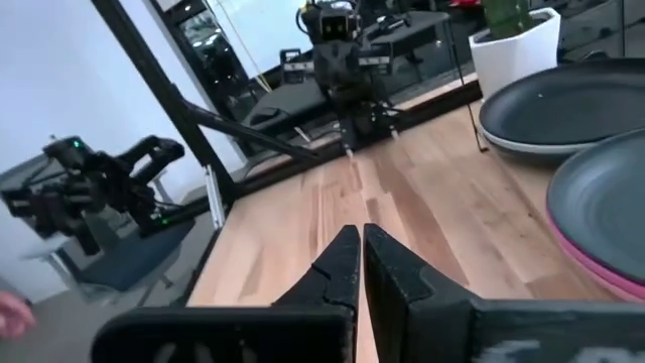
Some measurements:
Depth order question: does the pale plate at (529, 148) come after the spot at (598, 227) going away from the camera? Answer yes or no.
Answer: Yes.
Determine whether the spot at (333, 300) is located at a distance greater than 3.8 centimetres from the camera. Answer yes or no.
Answer: Yes.
Estimate the distance from the camera to the spot at (504, 171).
Answer: 46.5 centimetres.
How much is the distance from the pale plate at (529, 148) to the spot at (598, 227)?
Answer: 11.8 centimetres.
How far does the spot at (254, 38) lie from the point of view of this shot?
Answer: 339.6 centimetres.
Which one is farther, camera-wise: the spot at (62, 327) or the spot at (208, 339)?
Answer: The spot at (62, 327).
